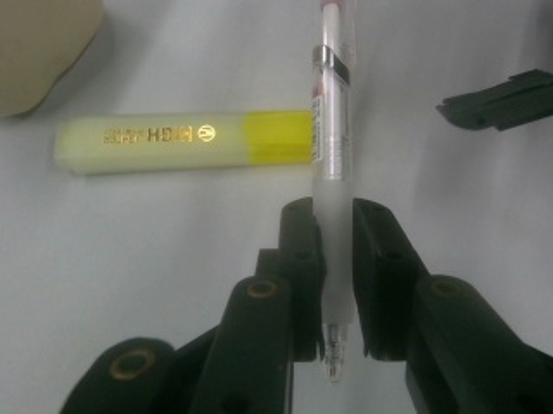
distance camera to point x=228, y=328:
6.1 centimeters
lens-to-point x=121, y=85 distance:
18.5 centimeters
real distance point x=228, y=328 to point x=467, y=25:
22.2 centimeters
